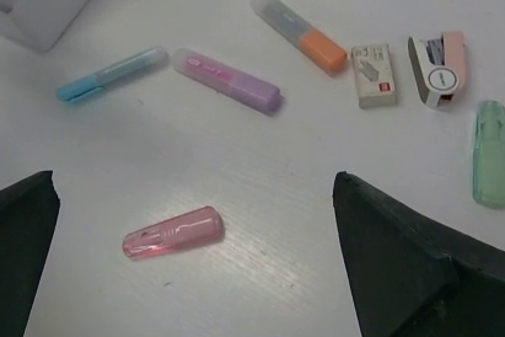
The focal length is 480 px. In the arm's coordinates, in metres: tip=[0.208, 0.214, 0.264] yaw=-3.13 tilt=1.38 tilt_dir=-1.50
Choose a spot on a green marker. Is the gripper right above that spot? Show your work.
Green marker: at (493, 154)
Where the gripper would land: (299, 304)
Gap right in the image ≈ 0.154 m
Gap up in the image ≈ 0.099 m
Image right, in the arm's axes = (cos(yaw), sin(yaw)) = (cos(-3.13), sin(-3.13)) = (-1.000, -0.012)
Image up, in the arm's axes = (-sin(yaw), cos(yaw)) = (0.012, -1.000)
Move = gap right × image right + gap up × image up = 0.154 × (-1.000, -0.012) + 0.099 × (0.012, -1.000) = (-0.153, -0.101) m
Target = tip + move = (0.208, 0.214) + (-0.153, -0.101) = (0.055, 0.113) m
Length of the move = √((-0.153)² + (-0.101)²) = 0.183 m
Lined up (within 0.02 m)? 0.183 ≥ 0.02, so no
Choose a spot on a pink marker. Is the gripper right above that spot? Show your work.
Pink marker: at (173, 233)
Where the gripper would land: (299, 304)
Gap right in the image ≈ -0.096 m
Gap up in the image ≈ 0.057 m
Image right, in the arm's axes = (cos(yaw), sin(yaw)) = (cos(-3.13), sin(-3.13)) = (-1.000, -0.012)
Image up, in the arm's axes = (-sin(yaw), cos(yaw)) = (0.012, -1.000)
Move = gap right × image right + gap up × image up = -0.096 × (-1.000, -0.012) + 0.057 × (0.012, -1.000) = (0.097, -0.056) m
Target = tip + move = (0.208, 0.214) + (0.097, -0.056) = (0.305, 0.158) m
Length of the move = √(0.097² + (-0.056)²) = 0.112 m
Lined up (within 0.02 m)? 0.112 ≥ 0.02, so no
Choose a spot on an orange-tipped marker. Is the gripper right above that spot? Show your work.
Orange-tipped marker: at (300, 31)
Where the gripper would land: (299, 304)
Gap right in the image ≈ 0.023 m
Gap up in the image ≈ 0.237 m
Image right, in the arm's axes = (cos(yaw), sin(yaw)) = (cos(-3.13), sin(-3.13)) = (-1.000, -0.012)
Image up, in the arm's axes = (-sin(yaw), cos(yaw)) = (0.012, -1.000)
Move = gap right × image right + gap up × image up = 0.023 × (-1.000, -0.012) + 0.237 × (0.012, -1.000) = (-0.020, -0.237) m
Target = tip + move = (0.208, 0.214) + (-0.020, -0.237) = (0.188, -0.023) m
Length of the move = √((-0.020)² + (-0.237)²) = 0.238 m
Lined up (within 0.02 m)? 0.238 ≥ 0.02, so no
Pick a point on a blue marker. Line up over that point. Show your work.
Blue marker: at (112, 74)
Where the gripper would land: (299, 304)
Gap right in the image ≈ -0.165 m
Gap up in the image ≈ 0.221 m
Image right, in the arm's axes = (cos(yaw), sin(yaw)) = (cos(-3.13), sin(-3.13)) = (-1.000, -0.012)
Image up, in the arm's axes = (-sin(yaw), cos(yaw)) = (0.012, -1.000)
Move = gap right × image right + gap up × image up = -0.165 × (-1.000, -0.012) + 0.221 × (0.012, -1.000) = (0.168, -0.219) m
Target = tip + move = (0.208, 0.214) + (0.168, -0.219) = (0.376, -0.005) m
Length of the move = √(0.168² + (-0.219)²) = 0.276 m
Already lined up (within 0.02 m)? 0.276 ≥ 0.02, so no
